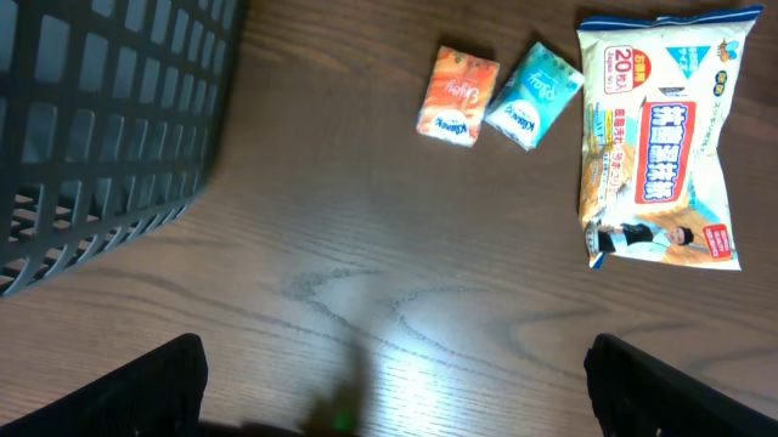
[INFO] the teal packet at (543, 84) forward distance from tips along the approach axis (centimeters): 27.0
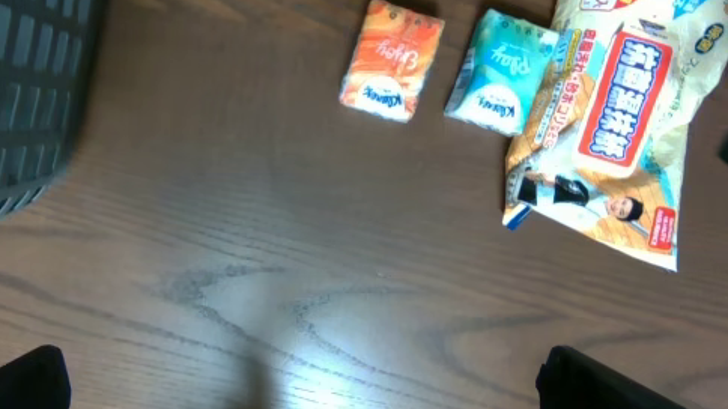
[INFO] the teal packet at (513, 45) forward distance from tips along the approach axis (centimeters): 26.8
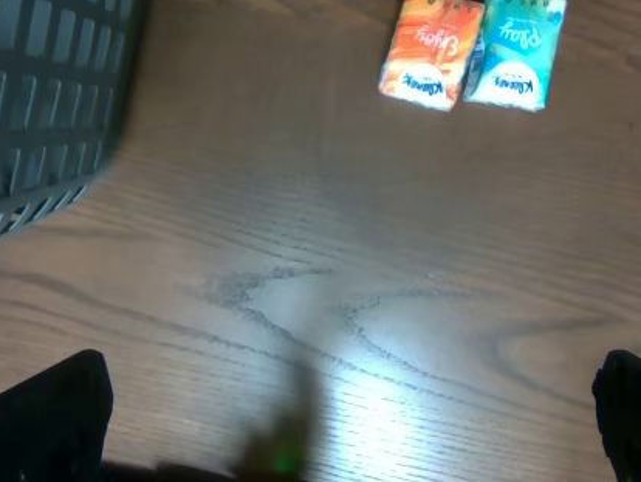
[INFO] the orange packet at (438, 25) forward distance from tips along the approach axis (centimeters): 27.8
